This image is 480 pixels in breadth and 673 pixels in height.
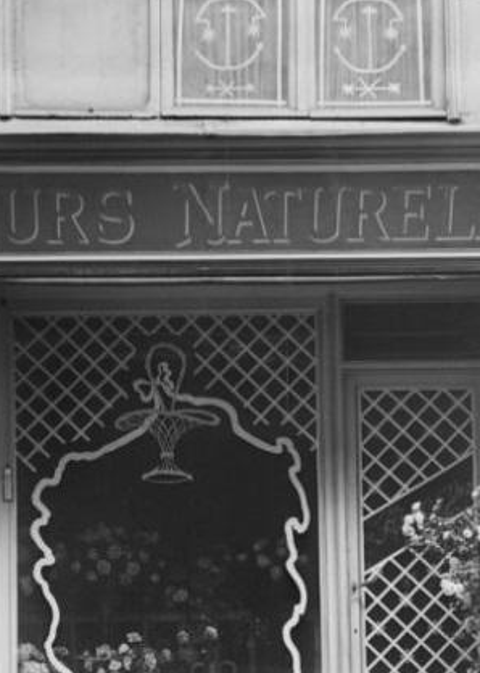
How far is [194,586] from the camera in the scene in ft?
30.4

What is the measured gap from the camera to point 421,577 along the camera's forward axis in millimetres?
9376

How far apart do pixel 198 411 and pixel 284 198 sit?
4.54ft

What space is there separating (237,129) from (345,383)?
1.67m

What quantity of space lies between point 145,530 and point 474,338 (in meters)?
2.17

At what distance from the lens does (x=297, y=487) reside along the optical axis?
9.37m

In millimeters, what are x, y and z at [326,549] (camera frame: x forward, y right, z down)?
(9342, 487, 1208)

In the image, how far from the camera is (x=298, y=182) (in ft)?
28.8

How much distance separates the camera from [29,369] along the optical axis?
939cm

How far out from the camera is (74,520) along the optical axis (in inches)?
367

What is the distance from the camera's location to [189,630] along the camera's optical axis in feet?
30.4

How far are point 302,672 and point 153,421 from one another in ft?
5.39

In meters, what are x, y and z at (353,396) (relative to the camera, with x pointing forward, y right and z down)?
(9.45, 0.65, 0.35)

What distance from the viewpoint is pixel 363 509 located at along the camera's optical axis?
9396 mm

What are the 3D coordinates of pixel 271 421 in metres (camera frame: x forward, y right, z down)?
(9.40, 0.18, 0.48)

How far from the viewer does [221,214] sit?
8.79 metres

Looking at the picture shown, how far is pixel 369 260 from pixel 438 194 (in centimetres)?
51

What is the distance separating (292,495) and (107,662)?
4.60 ft
